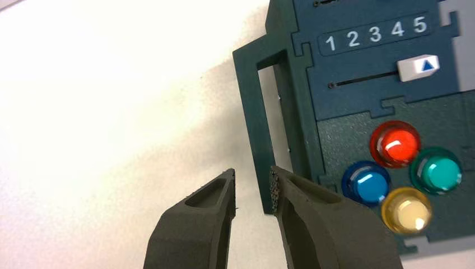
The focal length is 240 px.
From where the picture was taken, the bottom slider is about 15 cm away.
